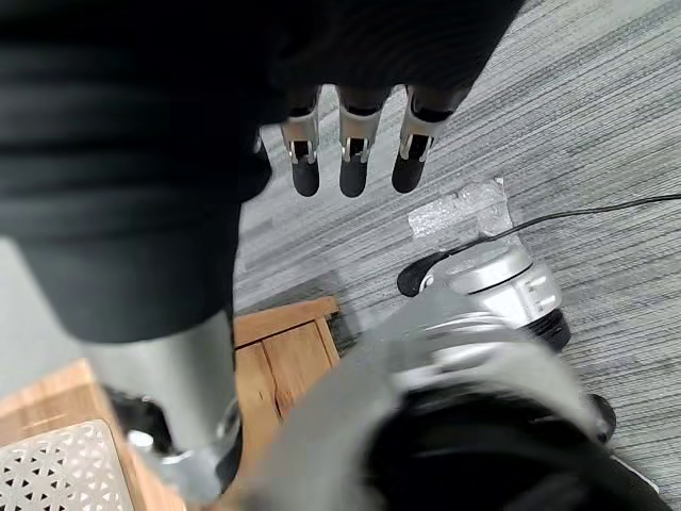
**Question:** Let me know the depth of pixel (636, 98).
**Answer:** 22.4 inches

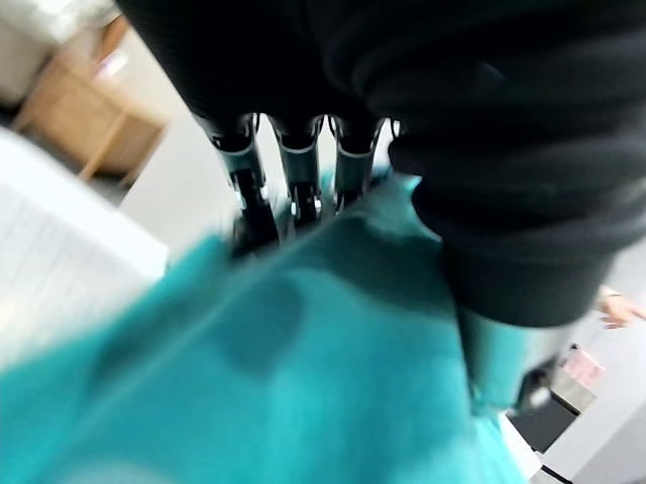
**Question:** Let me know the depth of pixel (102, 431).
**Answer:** 2.5 inches

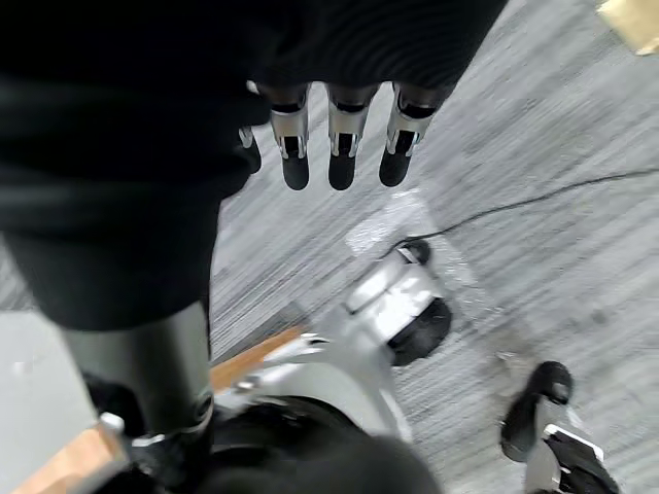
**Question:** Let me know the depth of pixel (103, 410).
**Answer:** 3.0 inches

